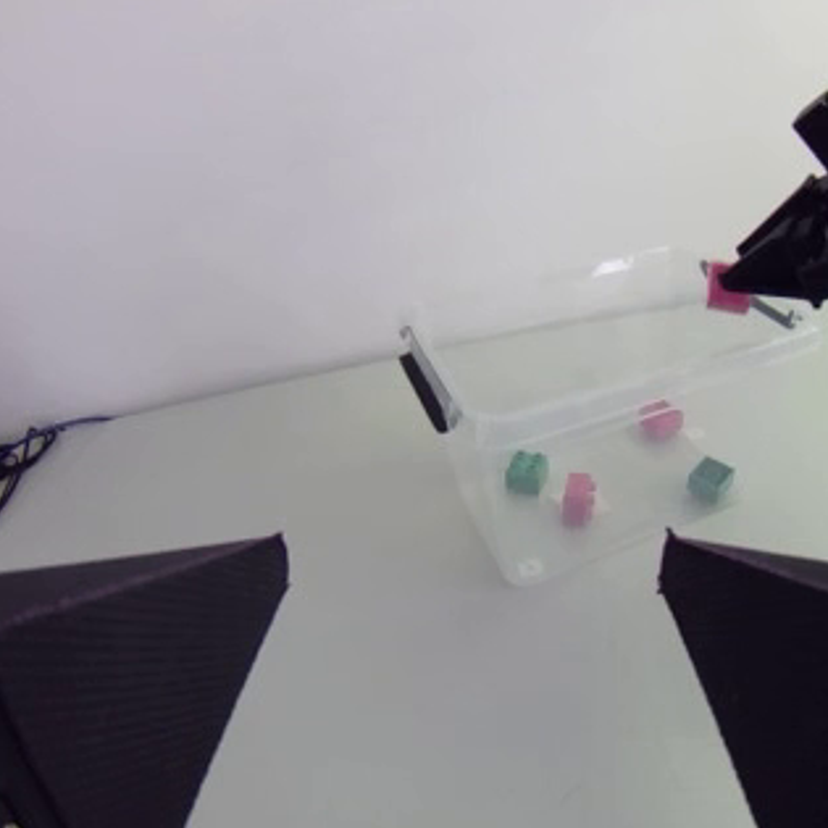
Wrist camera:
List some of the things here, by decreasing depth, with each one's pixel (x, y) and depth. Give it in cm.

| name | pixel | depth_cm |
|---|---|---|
| green cube | [711, 479] | 46.4 |
| green cube | [527, 471] | 36.1 |
| clear plastic bin | [571, 435] | 34.5 |

